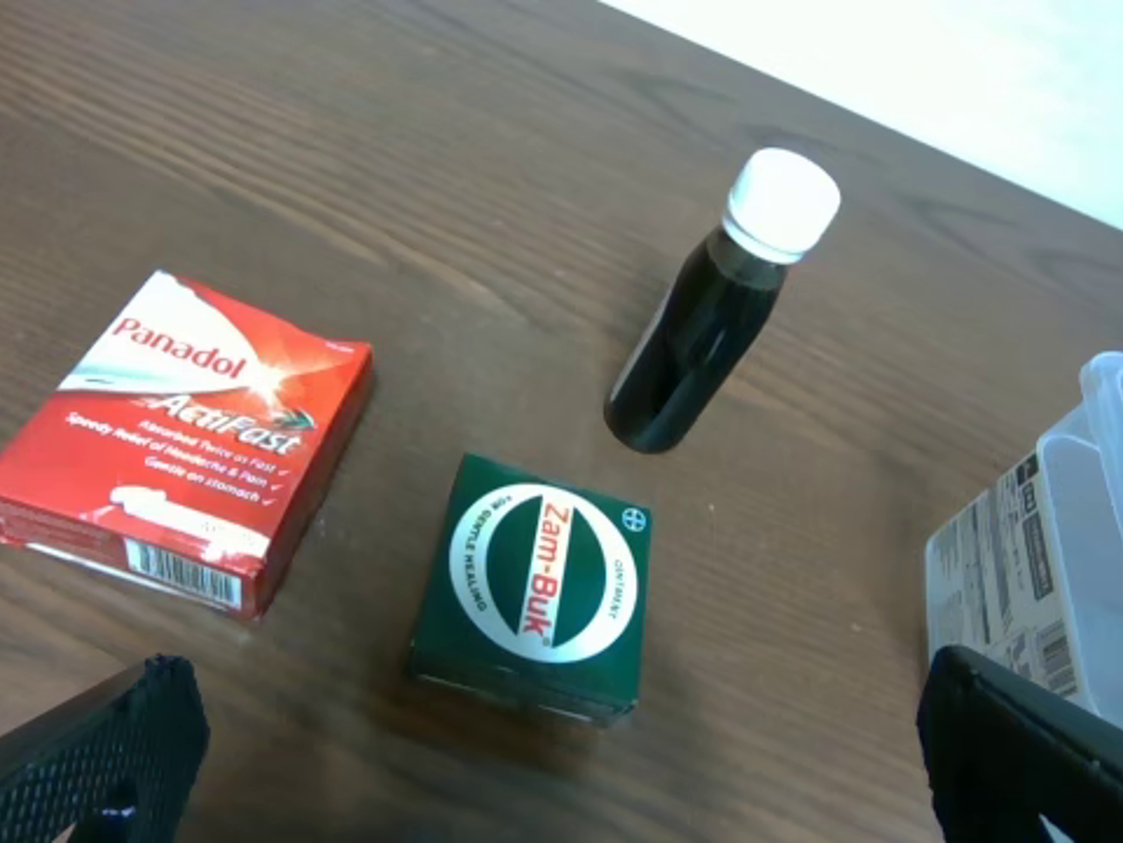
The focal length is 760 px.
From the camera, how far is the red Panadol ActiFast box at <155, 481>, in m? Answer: 0.19 meters.
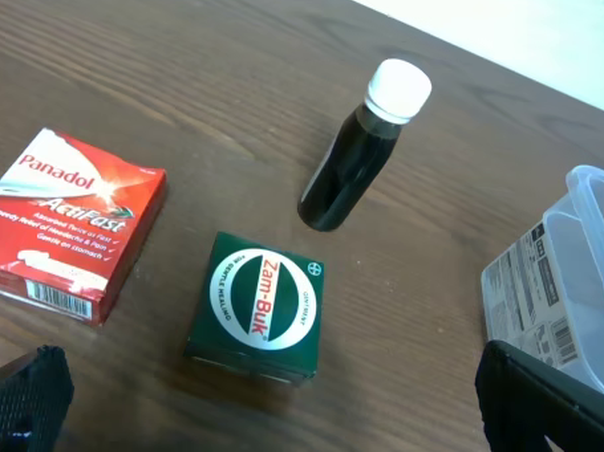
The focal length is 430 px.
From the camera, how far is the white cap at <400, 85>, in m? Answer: 0.22 meters.
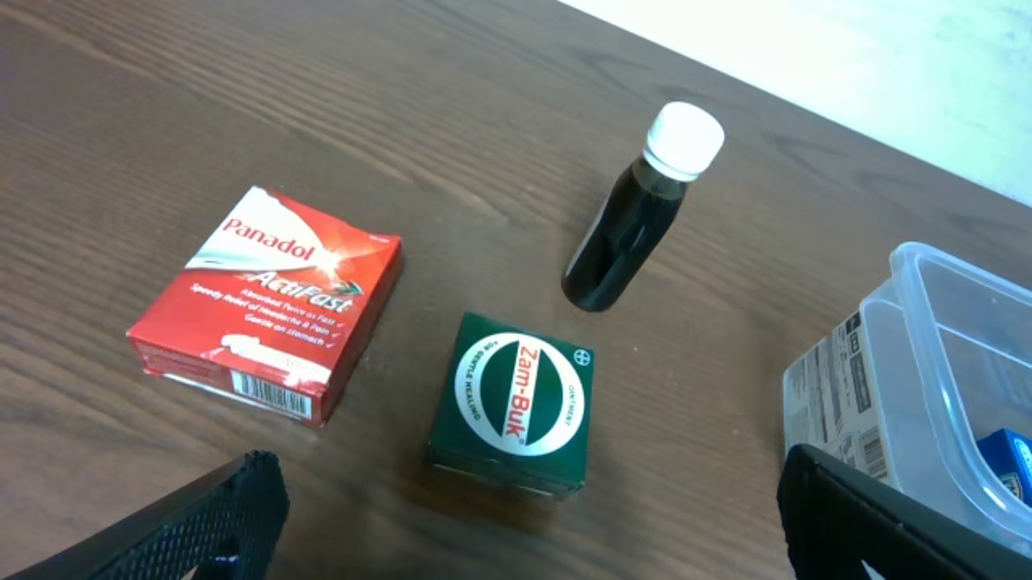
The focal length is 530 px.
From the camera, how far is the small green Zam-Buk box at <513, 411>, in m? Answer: 0.21 meters.
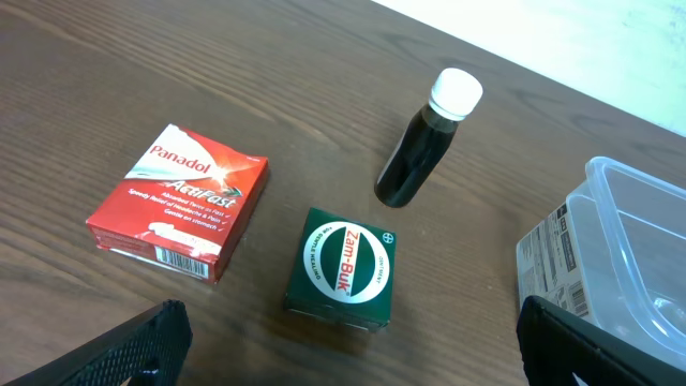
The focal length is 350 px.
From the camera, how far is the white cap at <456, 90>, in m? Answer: 0.22 meters.
